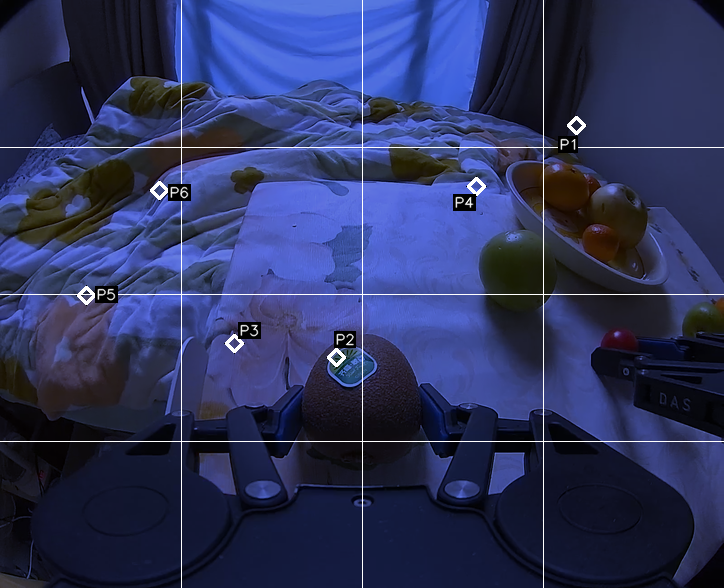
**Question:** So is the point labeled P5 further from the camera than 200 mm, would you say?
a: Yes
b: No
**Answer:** a

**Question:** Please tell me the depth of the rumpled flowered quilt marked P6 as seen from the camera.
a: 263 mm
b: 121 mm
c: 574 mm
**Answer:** c

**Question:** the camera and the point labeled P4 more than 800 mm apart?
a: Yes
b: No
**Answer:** b

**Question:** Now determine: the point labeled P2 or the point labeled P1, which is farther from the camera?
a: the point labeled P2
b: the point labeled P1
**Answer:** b

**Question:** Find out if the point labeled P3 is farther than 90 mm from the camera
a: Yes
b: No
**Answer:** a

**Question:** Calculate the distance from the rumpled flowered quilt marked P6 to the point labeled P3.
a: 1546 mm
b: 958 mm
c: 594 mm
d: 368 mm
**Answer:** c

